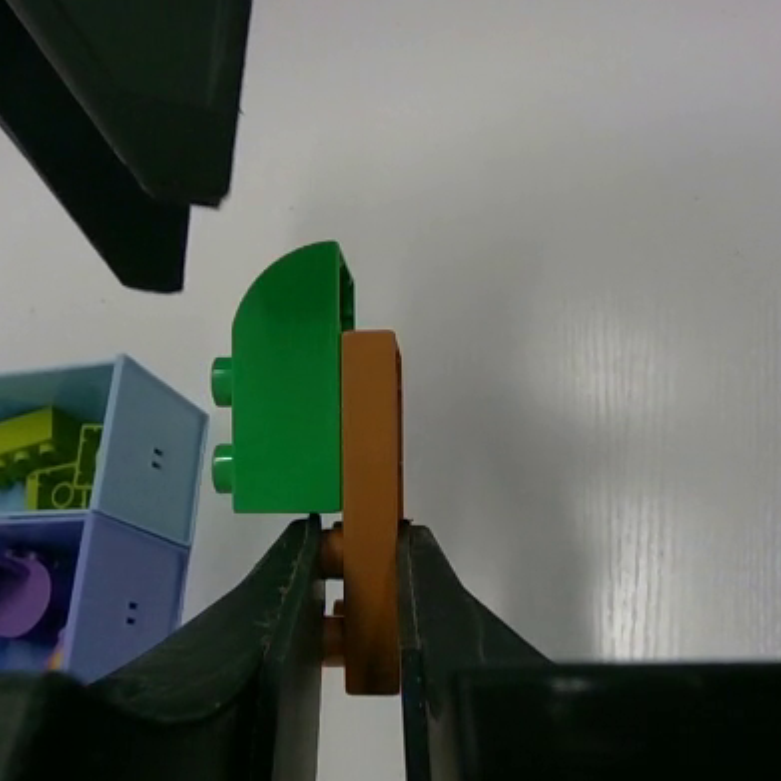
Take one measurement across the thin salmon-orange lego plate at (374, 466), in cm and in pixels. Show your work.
Actual size: about 6.2 cm
Edges: (365, 694), (369, 330)
Size in the image = sqrt((369 - 365)^2 + (694 - 330)^2) = 364 px
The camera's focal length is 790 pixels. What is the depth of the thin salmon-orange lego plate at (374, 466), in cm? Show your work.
Distance = focal length * actual size / size in the image = 790 * 6.2 / 364 = 13.5 cm
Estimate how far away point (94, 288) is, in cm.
48.0
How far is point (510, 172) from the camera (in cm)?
41.1
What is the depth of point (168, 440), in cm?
38.8
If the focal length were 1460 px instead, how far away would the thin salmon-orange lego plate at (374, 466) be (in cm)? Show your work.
Distance = focal length * actual size / size in the image = 1460 * 6.2 / 364 = 24.9 cm
